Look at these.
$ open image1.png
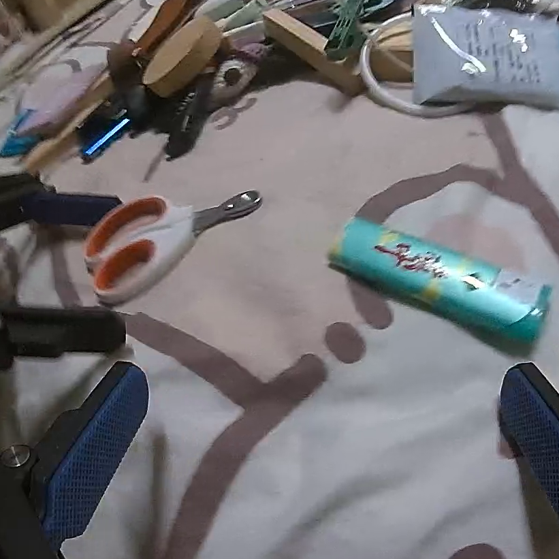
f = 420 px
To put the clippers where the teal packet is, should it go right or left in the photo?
Right

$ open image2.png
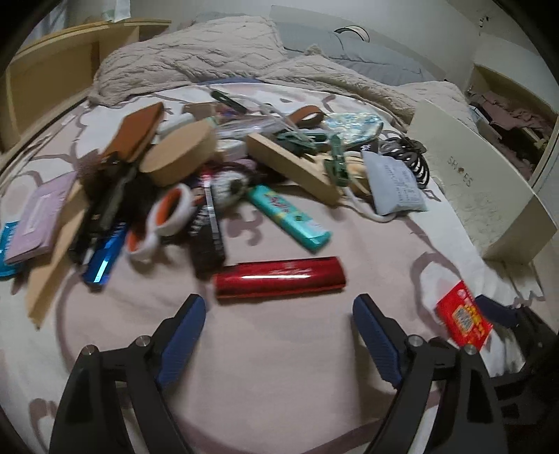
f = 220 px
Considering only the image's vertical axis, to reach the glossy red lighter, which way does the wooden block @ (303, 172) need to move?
Down

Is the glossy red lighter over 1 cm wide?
Yep

